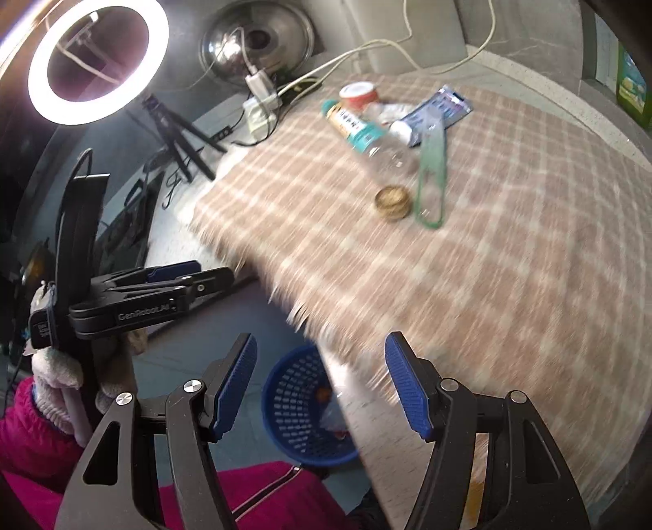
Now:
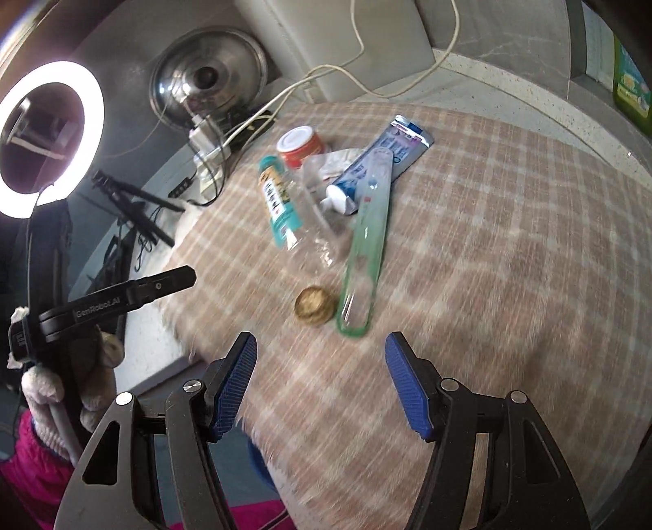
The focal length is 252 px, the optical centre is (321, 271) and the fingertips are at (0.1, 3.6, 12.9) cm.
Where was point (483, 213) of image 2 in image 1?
[518, 158]
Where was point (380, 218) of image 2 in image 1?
[440, 150]
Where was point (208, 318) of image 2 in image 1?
[265, 227]
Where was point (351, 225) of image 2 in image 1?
[414, 153]
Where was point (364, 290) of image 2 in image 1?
[434, 196]
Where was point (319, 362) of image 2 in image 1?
[399, 251]
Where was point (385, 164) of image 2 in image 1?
[438, 116]
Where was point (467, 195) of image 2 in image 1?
[504, 145]
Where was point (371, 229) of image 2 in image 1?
[434, 155]
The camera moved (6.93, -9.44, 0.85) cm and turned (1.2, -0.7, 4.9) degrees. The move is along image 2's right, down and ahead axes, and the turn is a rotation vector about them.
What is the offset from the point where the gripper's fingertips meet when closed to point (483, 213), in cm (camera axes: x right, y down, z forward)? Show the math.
In image 1: (518, 158)
Lens distortion: too large to triangulate
Estimated depth ~ 19.6 cm
Right of the camera ~ 15.2 cm
Down from the camera ~ -5.4 cm
From the fingertips = (right, down, depth) - fingertips = (15.2, -5.4, 19.6) - (0.1, 3.6, 12.9) = (15.1, -9.0, 6.7) cm
Between the fingers? no
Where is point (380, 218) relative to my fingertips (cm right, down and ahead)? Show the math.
In image 1: (440, 150)
Lens distortion: too large to triangulate
Estimated depth ~ 23.2 cm
Right of the camera ~ 5.6 cm
Down from the camera ~ -5.0 cm
From the fingertips = (right, down, depth) - fingertips = (5.6, -5.0, 23.2) - (0.1, 3.6, 12.9) = (5.5, -8.6, 10.3) cm
Between the fingers? no
